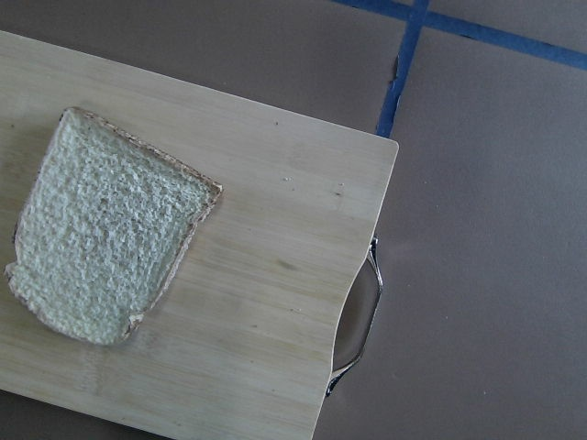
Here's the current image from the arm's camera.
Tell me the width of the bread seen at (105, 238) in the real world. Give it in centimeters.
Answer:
10.8 cm
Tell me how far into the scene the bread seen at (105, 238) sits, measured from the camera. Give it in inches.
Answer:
11.1 in
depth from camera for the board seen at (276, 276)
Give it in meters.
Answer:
0.287 m
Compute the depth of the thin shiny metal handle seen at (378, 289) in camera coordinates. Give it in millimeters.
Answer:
299 mm
